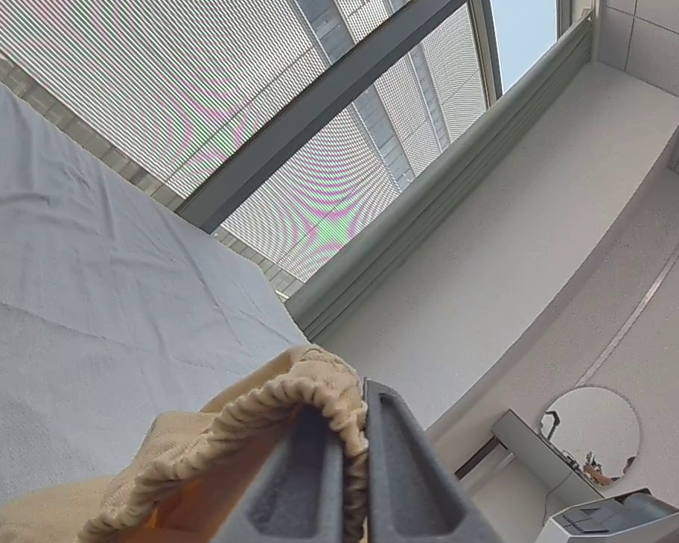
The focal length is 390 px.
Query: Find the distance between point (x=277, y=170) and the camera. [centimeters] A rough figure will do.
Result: 149 cm
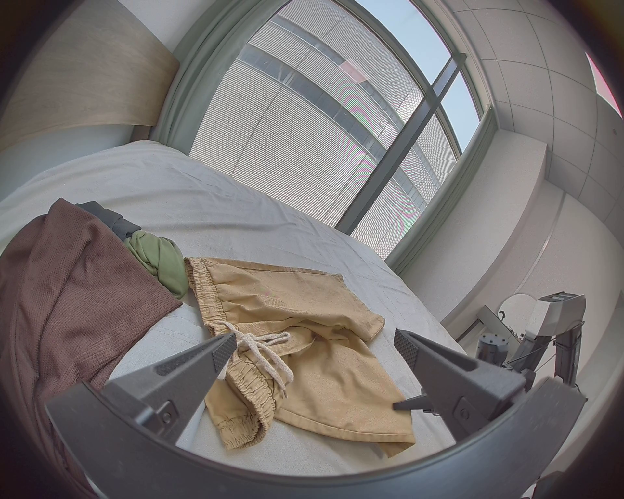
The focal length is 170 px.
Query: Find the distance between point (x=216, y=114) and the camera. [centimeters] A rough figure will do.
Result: 77 cm
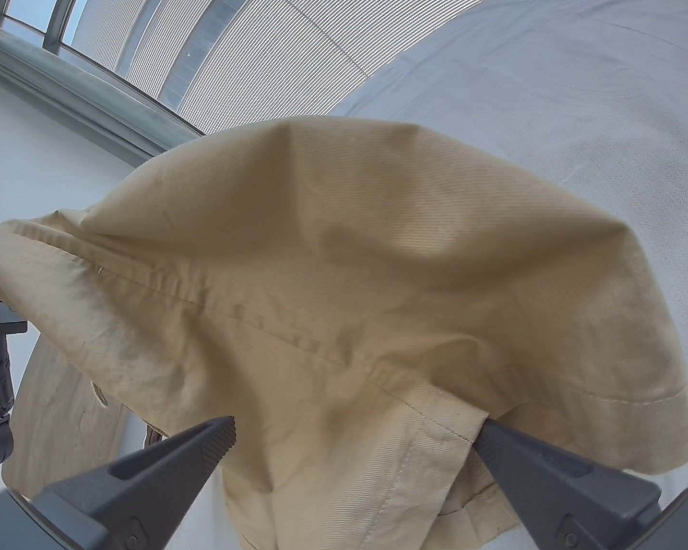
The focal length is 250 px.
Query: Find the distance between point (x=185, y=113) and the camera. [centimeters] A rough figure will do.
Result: 101 cm
